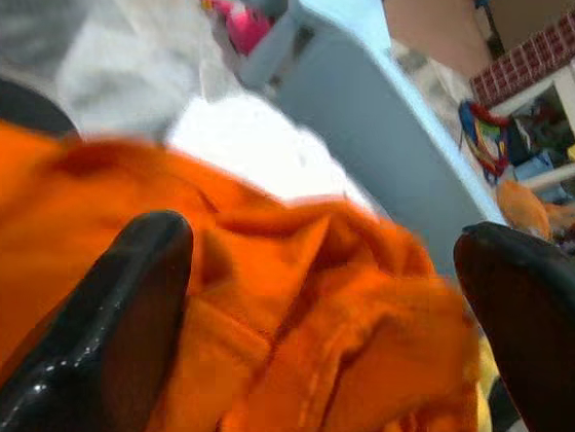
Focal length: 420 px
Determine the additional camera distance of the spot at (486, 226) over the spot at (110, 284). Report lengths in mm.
25 millimeters.
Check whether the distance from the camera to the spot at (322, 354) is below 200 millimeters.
Yes.
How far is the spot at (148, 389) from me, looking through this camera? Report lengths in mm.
72 millimeters.
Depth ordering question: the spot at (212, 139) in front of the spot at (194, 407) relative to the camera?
No.
